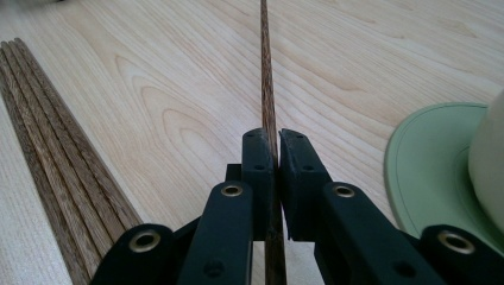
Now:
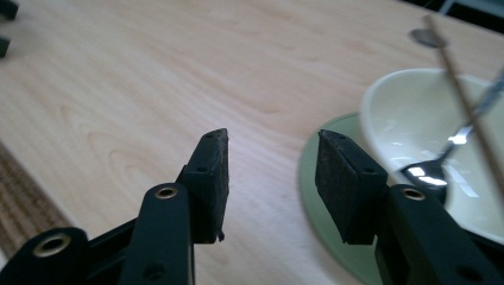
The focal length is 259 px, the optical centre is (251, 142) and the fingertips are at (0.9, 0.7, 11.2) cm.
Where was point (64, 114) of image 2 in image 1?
[118, 64]
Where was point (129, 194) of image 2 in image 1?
[182, 160]
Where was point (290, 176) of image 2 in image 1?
[374, 166]
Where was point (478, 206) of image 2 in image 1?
out of view
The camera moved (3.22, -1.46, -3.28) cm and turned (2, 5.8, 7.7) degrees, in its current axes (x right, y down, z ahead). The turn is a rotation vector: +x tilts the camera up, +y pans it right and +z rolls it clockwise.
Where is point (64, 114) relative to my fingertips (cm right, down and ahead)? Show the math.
In image 1: (118, 64)
Lens distortion: small
Without the rotation = (118, 64) rotated by (-2, -5.8, -7.7) degrees = (75, 90)
Shift in y = 90 - 114 = -24 px
Pixels from centre = 90 - 142 = -52 px
Depth = (focal length * move down - pixels from centre * move ahead) / shift = (259 * (-1.46) - (-52) * (-3.28)) / (-24) = (-378.14 - 170.56) / (-24) = -548.7 / (-24) = 22.9 cm
Right of the camera: about -16.7 cm
Down from the camera: about -2.5 cm
Offset = (right, down, depth) - fingertips = (-16.7, -2.5, 22.9) - (0.9, 0.7, 11.2) = (-17.6, -3.2, 11.7) cm
Between the fingers? no
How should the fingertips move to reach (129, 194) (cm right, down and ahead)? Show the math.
In image 1: (182, 160)
Lens distortion: small
Without the rotation = (182, 160) rotated by (-2, -5.8, -7.7) degrees = (157, 181)
Shift in x = 157 - 129 = 28 px
Pixels from centre = 157 - 251 = -94 px
Depth = (focal length * move right - pixels from centre * move ahead) / shift = (259 * 3.22 - (-94) * (-3.28)) / 28 = (833.98 - 308.32) / 28 = 525.66 / 28 = 18.8 cm
Right of the camera = (x - centre x) * depth / focal length = (129 - 251) * 18.8 / 259 = -8.9 cm
Down from the camera = (y - centre y) * depth / focal length = (194 - 142) * 18.8 / 259 = 3.8 cm
Offset = (right, down, depth) - fingertips = (-8.9, 3.8, 18.8) - (0.9, 0.7, 11.2) = (-9.8, 3.1, 7.6) cm
Between the fingers? no
